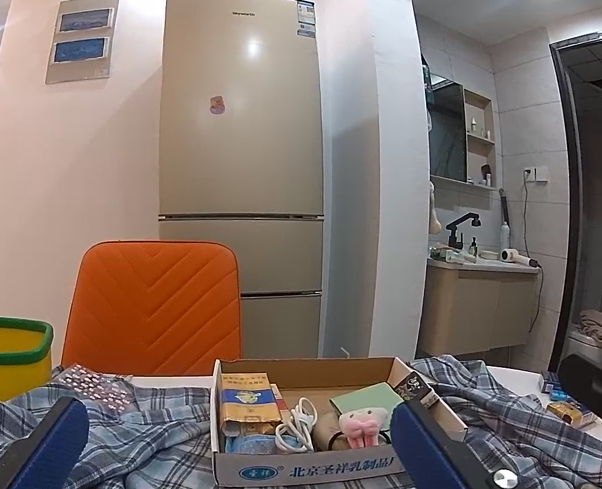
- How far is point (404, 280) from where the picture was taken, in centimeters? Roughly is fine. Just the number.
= 137
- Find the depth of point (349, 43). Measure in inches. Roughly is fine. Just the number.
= 58
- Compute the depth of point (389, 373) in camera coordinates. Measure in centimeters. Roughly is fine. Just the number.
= 46
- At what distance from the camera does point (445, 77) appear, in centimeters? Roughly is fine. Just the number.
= 192
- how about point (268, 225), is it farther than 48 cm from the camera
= Yes
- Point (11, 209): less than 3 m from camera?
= Yes
